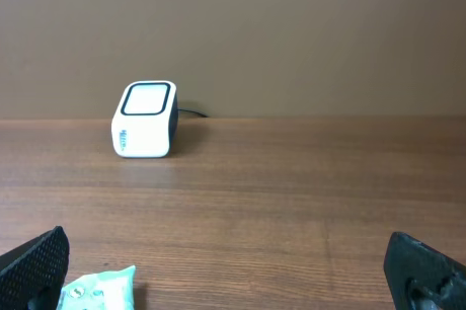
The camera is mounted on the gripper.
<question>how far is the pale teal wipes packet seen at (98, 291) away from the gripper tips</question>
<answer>The fingertips are 22.7 centimeters from the pale teal wipes packet seen at (98, 291).</answer>
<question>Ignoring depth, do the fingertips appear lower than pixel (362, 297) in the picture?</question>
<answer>No.</answer>
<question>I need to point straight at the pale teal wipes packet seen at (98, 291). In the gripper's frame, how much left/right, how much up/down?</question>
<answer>To center the pale teal wipes packet seen at (98, 291) on the tool axis, the gripper moves 10.6 centimeters to the left and 16.4 centimeters down.</answer>
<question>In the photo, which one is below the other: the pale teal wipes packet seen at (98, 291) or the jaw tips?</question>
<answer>The pale teal wipes packet seen at (98, 291) appears below the jaw tips in the photo.</answer>
